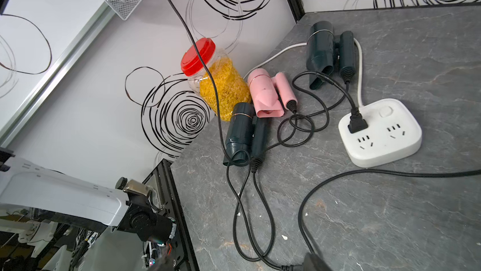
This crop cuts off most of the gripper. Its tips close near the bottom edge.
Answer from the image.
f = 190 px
Is the white power strip at a distance of less than 72 cm from the tips of the gripper fingers? Answer: Yep.
Would a 30 cm advance of the TCP along its approach vector fall short of the black plug near (357, 123)? Answer: Nope.
Relative to my fingertips, how far to the side is the black plug near (357, 123)? Answer: Right 19.4 cm.
